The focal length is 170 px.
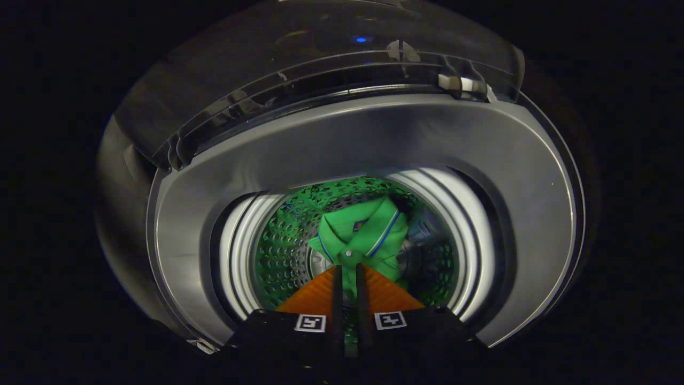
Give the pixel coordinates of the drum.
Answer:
(277, 240)

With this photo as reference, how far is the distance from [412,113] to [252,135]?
92 millimetres

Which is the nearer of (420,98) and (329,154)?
(420,98)

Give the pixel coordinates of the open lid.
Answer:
(299, 69)

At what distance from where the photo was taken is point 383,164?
0.355 feet

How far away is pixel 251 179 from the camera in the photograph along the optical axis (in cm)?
11.3

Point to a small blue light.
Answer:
[361, 39]

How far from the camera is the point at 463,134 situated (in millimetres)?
80

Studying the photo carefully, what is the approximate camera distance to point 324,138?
9.2cm

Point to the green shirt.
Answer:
[363, 235]

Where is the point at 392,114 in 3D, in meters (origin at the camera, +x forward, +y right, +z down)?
(0.079, 0.026, -0.047)

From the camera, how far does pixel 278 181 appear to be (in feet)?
0.387

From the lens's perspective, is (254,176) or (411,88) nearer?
(411,88)

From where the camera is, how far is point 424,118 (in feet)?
0.256

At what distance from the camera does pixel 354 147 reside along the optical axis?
9.7 cm

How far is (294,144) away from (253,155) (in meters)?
0.029

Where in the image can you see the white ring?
(239, 251)

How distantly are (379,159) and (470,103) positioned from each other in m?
0.075

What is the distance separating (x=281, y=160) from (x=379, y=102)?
0.071 metres

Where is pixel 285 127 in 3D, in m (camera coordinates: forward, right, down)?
(0.084, -0.031, -0.041)

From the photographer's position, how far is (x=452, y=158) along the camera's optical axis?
0.096 m
